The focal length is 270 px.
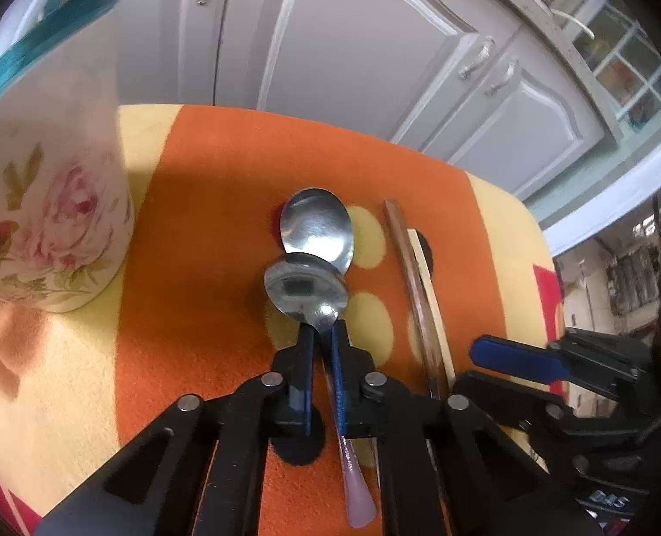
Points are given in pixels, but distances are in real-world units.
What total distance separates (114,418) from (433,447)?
0.134 m

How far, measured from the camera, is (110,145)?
6.5 cm

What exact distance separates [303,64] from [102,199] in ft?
1.393

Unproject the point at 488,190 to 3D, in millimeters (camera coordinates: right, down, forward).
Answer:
(172, -84, 245)

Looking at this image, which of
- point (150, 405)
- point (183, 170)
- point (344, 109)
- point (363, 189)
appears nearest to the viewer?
point (150, 405)

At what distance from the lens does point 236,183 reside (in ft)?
0.479

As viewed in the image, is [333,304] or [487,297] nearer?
[333,304]

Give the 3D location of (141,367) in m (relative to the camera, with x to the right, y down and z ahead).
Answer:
(-0.086, 0.046, 0.095)

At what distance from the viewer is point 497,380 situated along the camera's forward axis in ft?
0.300

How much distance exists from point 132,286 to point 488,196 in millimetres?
308

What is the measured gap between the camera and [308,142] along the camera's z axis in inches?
6.96

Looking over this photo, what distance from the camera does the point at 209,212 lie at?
134mm

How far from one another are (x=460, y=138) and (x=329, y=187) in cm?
50.1

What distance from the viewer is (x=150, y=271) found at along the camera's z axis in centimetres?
11.2

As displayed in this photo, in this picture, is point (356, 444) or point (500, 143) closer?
point (356, 444)

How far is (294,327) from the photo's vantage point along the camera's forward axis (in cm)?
12.8

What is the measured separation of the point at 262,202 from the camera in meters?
0.147
